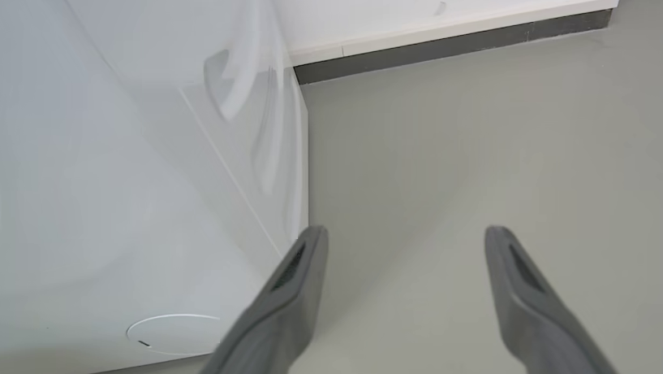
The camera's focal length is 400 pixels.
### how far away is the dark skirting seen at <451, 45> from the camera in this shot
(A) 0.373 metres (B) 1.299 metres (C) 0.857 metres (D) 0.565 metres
(C)

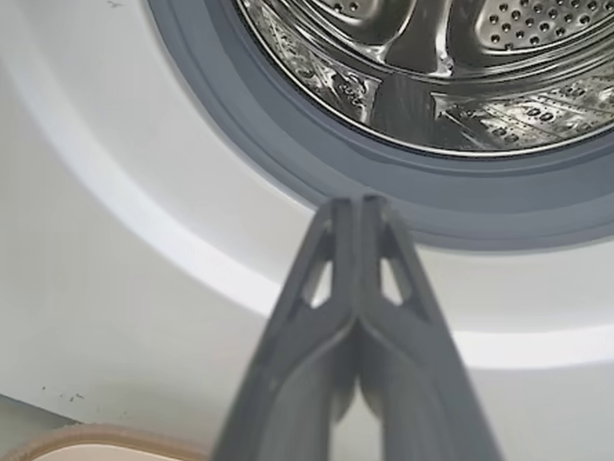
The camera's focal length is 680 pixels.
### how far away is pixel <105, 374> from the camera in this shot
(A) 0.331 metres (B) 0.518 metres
(B)

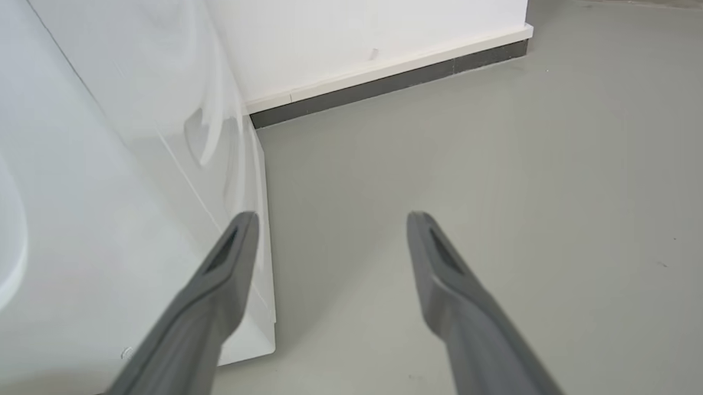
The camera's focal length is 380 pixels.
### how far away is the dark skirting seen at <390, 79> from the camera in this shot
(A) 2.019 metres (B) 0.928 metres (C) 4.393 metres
(B)

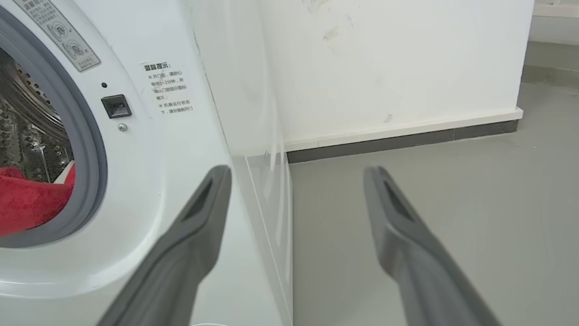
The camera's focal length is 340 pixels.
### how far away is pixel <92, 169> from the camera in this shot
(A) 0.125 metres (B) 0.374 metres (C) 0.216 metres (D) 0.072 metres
(B)

